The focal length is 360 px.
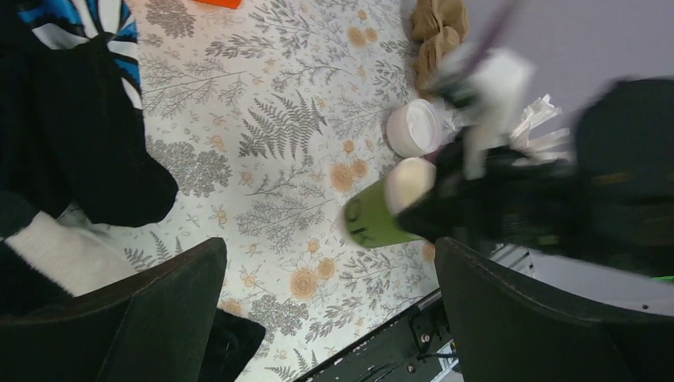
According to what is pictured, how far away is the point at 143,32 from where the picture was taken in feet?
1.414

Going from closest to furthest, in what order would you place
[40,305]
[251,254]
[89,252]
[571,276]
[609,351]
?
[609,351] → [40,305] → [89,252] → [251,254] → [571,276]

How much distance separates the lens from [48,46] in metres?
0.293

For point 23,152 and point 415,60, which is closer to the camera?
point 23,152

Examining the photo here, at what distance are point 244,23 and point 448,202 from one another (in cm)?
41.7

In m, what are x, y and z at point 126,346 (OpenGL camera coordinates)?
(-0.046, -0.034, -0.076)

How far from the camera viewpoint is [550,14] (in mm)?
682

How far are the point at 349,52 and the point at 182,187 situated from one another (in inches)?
14.65

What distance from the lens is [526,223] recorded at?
0.223 metres

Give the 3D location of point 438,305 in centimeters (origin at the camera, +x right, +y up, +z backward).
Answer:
(17.5, -19.8, -61.6)

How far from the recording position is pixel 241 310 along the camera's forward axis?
435 mm

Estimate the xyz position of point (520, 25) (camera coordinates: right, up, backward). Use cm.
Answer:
(37.3, 33.7, -72.6)

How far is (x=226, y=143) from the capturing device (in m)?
0.464

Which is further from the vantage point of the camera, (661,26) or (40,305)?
(661,26)

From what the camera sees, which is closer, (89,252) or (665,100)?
(665,100)

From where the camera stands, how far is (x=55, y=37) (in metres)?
0.315

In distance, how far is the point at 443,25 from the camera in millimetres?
718

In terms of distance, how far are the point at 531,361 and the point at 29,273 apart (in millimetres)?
281

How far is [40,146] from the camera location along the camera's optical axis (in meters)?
0.294

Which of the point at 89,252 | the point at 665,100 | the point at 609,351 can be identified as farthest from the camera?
the point at 89,252

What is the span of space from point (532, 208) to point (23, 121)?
1.243 ft

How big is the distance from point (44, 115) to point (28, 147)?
0.107 feet
